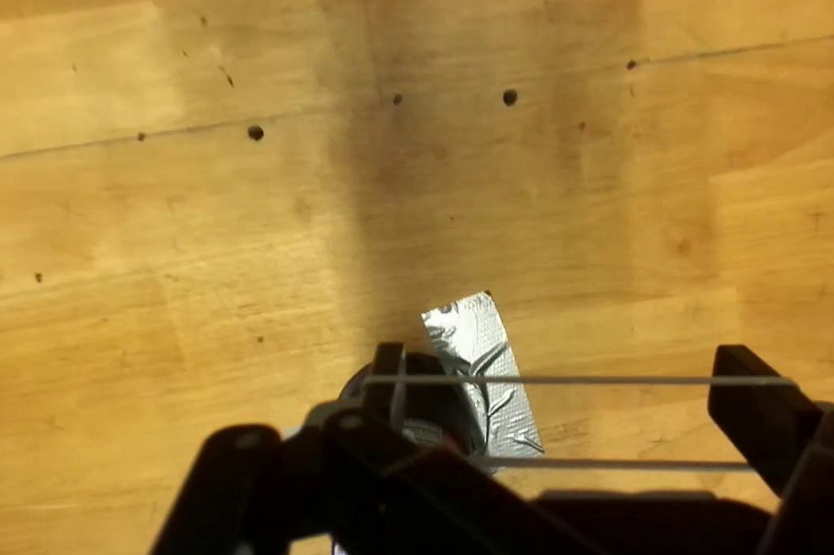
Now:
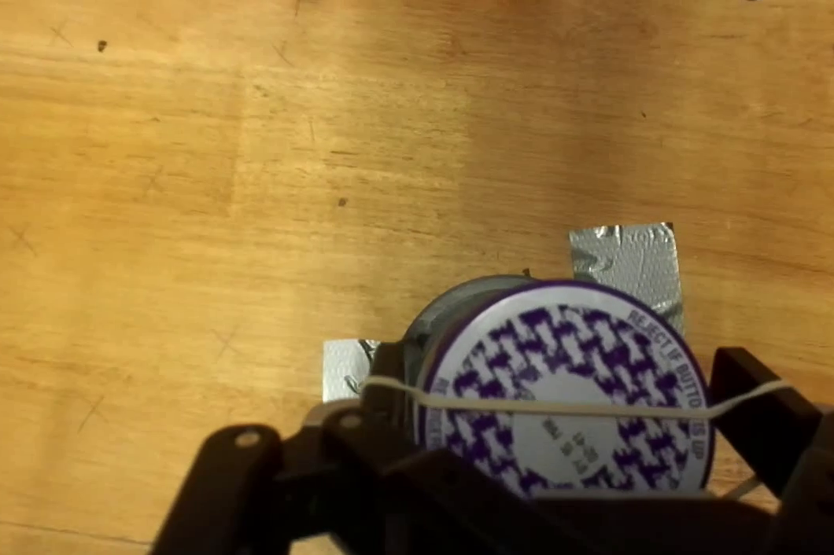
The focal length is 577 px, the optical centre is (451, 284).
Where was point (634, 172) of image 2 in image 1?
[455, 262]
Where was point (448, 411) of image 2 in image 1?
moved
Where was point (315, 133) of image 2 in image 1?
[222, 297]
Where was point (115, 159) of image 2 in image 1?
[90, 356]
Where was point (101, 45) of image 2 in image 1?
[37, 277]
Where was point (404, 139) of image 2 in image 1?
[287, 284]
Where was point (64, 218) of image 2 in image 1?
[74, 403]
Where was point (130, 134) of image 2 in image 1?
[91, 336]
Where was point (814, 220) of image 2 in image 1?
[586, 261]
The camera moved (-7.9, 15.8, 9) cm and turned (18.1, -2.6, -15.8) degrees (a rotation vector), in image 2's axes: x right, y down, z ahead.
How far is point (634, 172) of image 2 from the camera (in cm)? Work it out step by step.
In image 1: (455, 262)
Lens distortion: small
Without the rotation = (455, 262) rotated by (-18.1, 2.6, 15.8) degrees = (462, 452)
Parallax in y = 452 - 172 = 280 px
Pixels from centre = 452 - 284 = 168 px
Depth = (focal length · move down - pixels from centre · move ahead) / parallax = (577 · 15.8 - 168 · 9) / 280 = (9116.6 - 1512) / 280 = 7604.6 / 280 = 27.2 cm
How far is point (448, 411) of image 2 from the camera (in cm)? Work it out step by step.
In image 1: it moved, so can't triangulate
Estimated depth ≈ 12.5 cm
